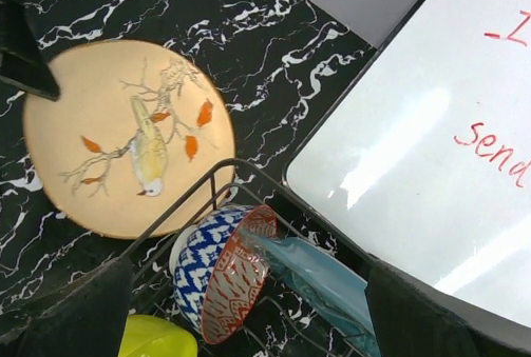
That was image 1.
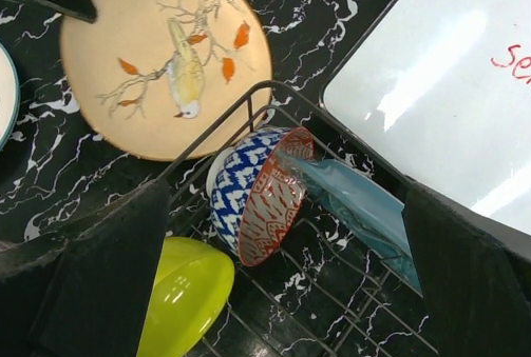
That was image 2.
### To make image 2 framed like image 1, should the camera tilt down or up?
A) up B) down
A

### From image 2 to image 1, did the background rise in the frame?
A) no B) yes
A

